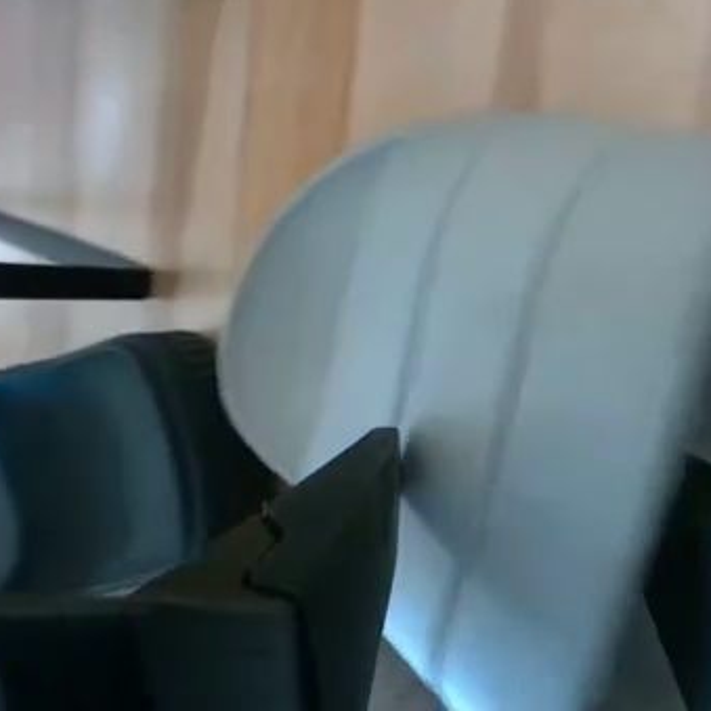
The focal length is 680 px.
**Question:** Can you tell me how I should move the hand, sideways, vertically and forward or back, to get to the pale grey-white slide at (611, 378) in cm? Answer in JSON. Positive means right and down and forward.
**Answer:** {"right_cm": 1.1, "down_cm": -2.1, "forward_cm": -1.6}

